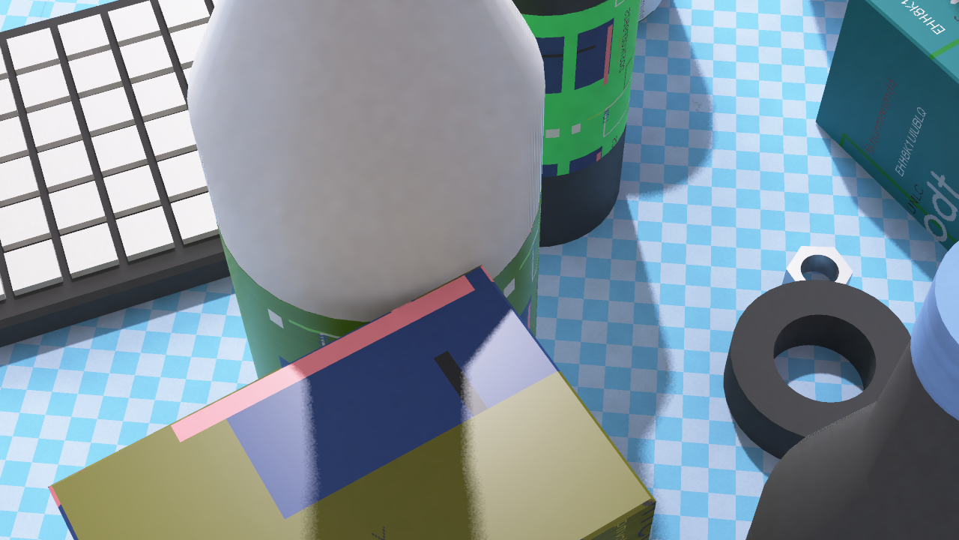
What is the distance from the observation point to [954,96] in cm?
47.6

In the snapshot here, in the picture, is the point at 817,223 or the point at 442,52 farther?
the point at 817,223

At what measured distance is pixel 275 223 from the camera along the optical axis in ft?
1.007

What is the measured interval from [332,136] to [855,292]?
25.1 centimetres

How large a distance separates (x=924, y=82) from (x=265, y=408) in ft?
0.897

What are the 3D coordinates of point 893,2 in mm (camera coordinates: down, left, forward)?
(-87, -134, 490)

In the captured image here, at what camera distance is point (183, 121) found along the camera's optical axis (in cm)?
53.4

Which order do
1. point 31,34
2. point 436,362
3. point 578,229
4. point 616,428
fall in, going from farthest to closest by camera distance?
1. point 31,34
2. point 578,229
3. point 616,428
4. point 436,362

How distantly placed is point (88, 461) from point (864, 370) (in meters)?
0.250

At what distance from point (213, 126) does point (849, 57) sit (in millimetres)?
279

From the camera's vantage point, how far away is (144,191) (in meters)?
0.517

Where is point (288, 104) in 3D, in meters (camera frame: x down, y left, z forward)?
(-0.032, 0.037, 0.288)

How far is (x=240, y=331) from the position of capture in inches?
19.88

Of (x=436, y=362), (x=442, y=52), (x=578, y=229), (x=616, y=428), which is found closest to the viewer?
(x=442, y=52)

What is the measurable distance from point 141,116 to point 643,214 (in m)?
0.182

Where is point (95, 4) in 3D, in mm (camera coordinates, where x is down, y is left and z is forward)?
(-103, 150, 589)

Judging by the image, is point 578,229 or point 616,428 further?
point 578,229

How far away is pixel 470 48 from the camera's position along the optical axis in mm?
291

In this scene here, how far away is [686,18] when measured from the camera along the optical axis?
1.908 feet

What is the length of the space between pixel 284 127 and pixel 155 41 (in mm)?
281

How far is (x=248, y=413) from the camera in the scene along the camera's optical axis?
1.001 feet

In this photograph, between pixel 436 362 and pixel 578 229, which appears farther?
pixel 578 229

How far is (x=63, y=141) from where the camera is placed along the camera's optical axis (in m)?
0.531
